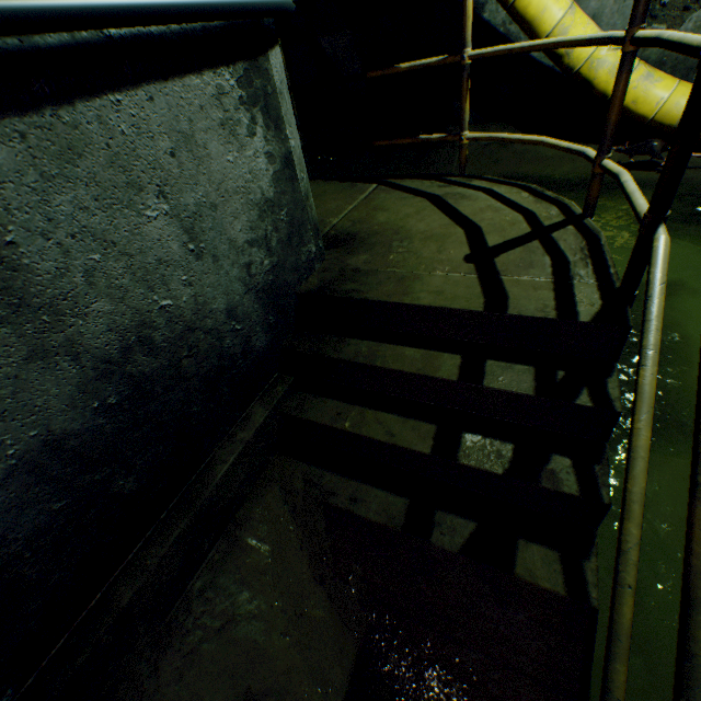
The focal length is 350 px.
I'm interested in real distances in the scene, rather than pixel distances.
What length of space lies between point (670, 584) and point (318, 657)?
145cm

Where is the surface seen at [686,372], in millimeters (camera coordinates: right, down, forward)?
(2095, 140, 2188)

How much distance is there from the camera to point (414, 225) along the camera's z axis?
2180mm

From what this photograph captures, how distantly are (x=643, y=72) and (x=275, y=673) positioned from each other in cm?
569

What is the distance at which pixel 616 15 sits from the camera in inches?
153

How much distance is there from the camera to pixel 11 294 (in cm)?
81

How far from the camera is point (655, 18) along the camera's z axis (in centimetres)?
371

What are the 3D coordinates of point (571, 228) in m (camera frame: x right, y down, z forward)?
(1.13, -0.63, 1.80)

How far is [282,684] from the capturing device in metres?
1.20

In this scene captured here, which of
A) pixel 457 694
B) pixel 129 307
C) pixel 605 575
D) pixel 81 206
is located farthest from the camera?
pixel 605 575

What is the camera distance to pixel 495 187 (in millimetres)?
2410

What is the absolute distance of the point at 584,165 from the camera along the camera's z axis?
172 inches

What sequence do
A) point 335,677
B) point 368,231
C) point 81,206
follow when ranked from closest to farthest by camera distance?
point 81,206, point 335,677, point 368,231

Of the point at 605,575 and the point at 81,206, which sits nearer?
the point at 81,206

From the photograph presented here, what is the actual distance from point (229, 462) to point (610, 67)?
5.17 metres

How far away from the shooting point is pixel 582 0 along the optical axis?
395 centimetres

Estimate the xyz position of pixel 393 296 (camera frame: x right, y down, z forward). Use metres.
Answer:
(0.20, -0.25, 1.62)

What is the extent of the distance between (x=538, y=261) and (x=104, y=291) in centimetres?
171

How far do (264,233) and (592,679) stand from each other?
84.3 inches

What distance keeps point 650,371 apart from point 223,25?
1746mm

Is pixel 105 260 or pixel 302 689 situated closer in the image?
pixel 105 260

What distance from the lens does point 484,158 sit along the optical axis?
5.09 metres
